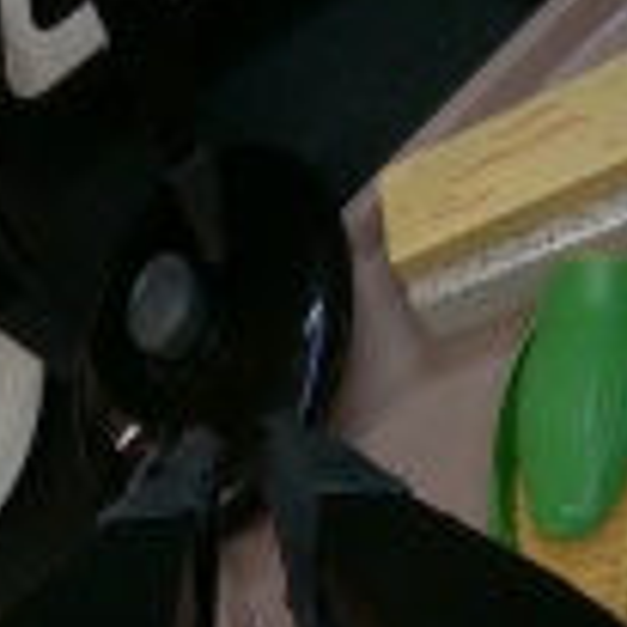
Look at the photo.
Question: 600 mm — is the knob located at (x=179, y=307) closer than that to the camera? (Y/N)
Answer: Y

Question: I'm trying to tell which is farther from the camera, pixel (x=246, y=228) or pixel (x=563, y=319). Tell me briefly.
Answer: Pixel (x=246, y=228), by depth.

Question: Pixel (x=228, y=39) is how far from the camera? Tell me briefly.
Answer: 388 mm from the camera.

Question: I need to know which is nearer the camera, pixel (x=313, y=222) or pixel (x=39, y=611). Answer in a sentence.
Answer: Pixel (x=39, y=611) sits closer.

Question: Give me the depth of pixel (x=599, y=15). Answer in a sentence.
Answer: I'd say 315 mm.

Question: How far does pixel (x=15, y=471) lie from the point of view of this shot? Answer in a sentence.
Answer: The camera is 353 mm from pixel (x=15, y=471).

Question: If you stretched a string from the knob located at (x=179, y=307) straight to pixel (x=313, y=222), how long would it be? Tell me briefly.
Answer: Roughly 48 mm.

